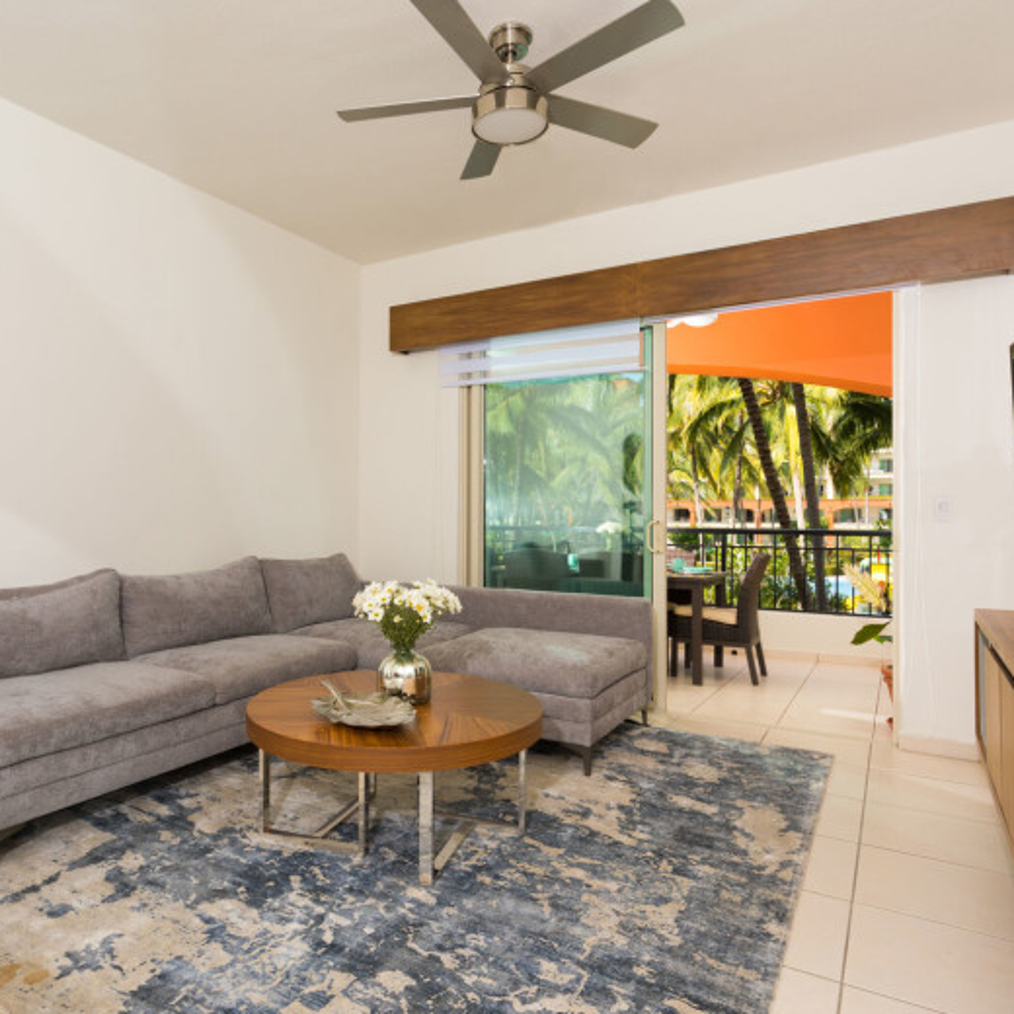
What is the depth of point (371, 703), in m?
2.49
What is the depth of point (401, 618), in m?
2.74
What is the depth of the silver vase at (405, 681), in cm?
276.6
